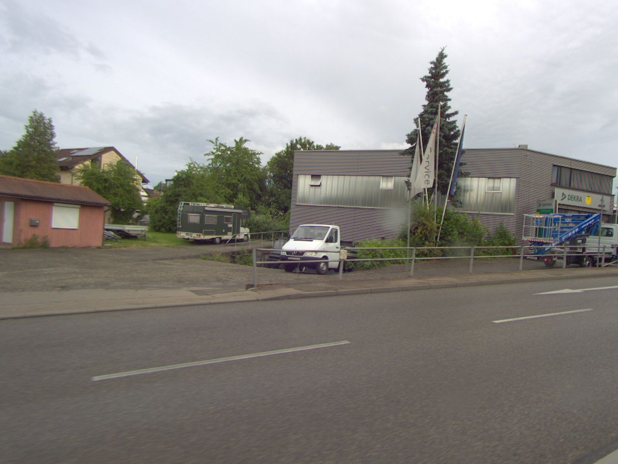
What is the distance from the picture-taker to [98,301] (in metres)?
7.19

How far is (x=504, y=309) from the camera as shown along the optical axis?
7.43m

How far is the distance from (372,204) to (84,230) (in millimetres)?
19354

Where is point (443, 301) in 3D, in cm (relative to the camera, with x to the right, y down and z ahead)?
(280, 140, 798)

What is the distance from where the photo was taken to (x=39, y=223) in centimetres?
1920

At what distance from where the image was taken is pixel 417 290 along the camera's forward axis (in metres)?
9.25

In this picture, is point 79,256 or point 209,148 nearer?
point 79,256

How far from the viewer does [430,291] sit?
9222mm

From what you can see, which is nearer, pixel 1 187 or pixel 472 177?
pixel 1 187

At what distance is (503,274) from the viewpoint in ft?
39.5

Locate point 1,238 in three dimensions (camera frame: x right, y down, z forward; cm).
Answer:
(-1525, 31, 1921)

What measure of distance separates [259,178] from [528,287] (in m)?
49.9

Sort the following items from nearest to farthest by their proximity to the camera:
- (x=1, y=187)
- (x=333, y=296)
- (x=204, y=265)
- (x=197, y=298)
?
(x=197, y=298), (x=333, y=296), (x=204, y=265), (x=1, y=187)

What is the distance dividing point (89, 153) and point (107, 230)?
32.8 m

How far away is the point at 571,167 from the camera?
2810 centimetres

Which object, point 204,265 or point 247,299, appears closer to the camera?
point 247,299

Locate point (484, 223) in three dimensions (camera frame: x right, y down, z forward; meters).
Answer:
(10.85, -0.48, 23.58)

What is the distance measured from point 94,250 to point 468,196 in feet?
76.9

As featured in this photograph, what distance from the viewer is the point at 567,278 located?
492 inches

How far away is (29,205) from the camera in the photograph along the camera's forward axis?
18746 mm

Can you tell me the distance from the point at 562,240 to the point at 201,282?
14.0 meters

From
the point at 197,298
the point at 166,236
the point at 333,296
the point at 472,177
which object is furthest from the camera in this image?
the point at 166,236

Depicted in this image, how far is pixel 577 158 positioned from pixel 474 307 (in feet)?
90.2
